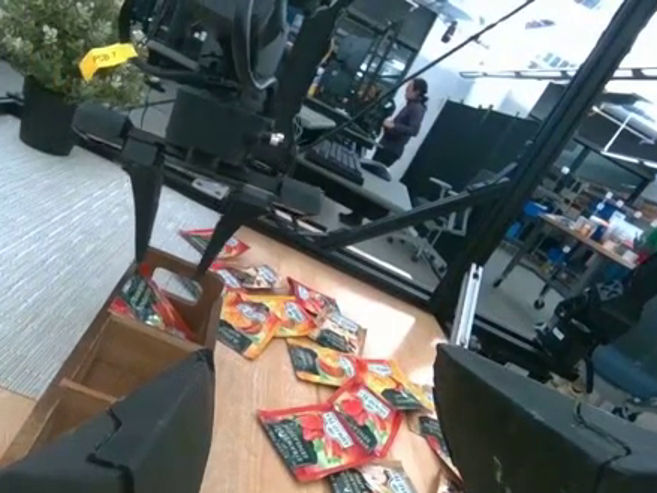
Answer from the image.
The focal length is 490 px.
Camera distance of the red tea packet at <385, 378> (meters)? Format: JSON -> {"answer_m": 0.500}
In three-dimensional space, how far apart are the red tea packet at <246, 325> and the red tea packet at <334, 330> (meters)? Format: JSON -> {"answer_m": 0.125}
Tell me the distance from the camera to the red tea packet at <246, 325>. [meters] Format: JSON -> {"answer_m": 0.468}
